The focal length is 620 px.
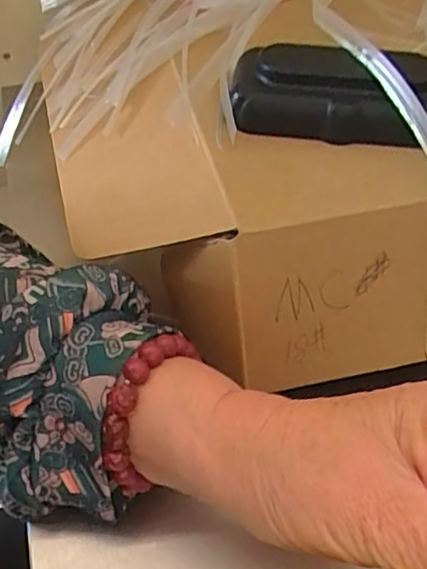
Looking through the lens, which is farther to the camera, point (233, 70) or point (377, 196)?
point (233, 70)

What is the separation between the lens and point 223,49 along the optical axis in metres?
0.342

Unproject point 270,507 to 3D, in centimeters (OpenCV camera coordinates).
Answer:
(1.9, 7.3, 20.4)

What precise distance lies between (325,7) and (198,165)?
0.139 metres

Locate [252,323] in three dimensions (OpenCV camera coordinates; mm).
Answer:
(18, 18, 290)

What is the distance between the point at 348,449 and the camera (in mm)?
199

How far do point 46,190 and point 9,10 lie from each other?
159 millimetres

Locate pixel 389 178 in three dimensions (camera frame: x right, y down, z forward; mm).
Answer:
(79, -48, 290)

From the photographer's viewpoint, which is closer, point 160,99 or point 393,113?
point 393,113

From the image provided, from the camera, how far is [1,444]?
0.904 feet

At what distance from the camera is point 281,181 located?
0.938 feet

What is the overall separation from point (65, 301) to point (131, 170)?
89 mm

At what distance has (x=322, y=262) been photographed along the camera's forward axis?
285 mm

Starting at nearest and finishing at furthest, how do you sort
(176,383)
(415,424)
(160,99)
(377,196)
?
(415,424) → (176,383) → (377,196) → (160,99)

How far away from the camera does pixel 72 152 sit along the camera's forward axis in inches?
13.31

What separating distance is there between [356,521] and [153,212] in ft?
0.535

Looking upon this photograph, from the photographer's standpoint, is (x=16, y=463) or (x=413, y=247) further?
(x=413, y=247)

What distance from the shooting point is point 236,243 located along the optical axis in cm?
27.2

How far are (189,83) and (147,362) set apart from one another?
158mm

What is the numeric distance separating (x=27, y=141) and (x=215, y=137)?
0.250 meters

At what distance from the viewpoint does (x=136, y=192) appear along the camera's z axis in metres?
0.303

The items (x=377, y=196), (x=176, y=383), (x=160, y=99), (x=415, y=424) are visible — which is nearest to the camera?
(x=415, y=424)

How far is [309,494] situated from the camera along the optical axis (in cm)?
19.7
